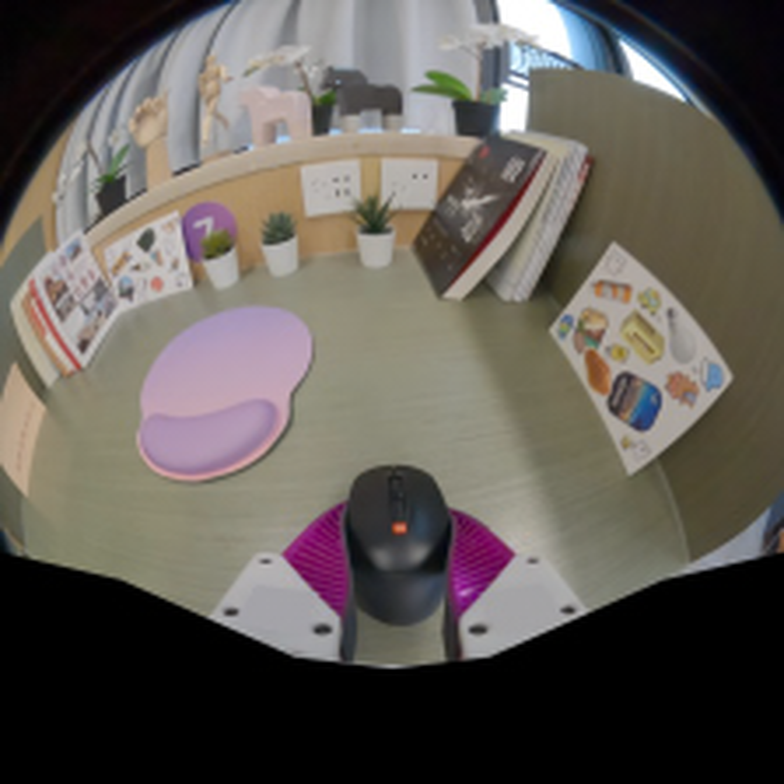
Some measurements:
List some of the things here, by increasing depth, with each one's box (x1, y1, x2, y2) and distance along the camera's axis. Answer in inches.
1. purple mouse pad: [136, 308, 312, 483]; 11.0 in
2. black book: [413, 136, 556, 301]; 12.0 in
3. small potted succulent: [203, 231, 238, 290]; 15.1 in
4. white wall socket: [301, 161, 360, 217]; 15.2 in
5. small potted succulent: [262, 214, 298, 276]; 15.5 in
6. white wall socket: [382, 158, 438, 210]; 15.7 in
7. small potted succulent: [354, 196, 396, 270]; 15.9 in

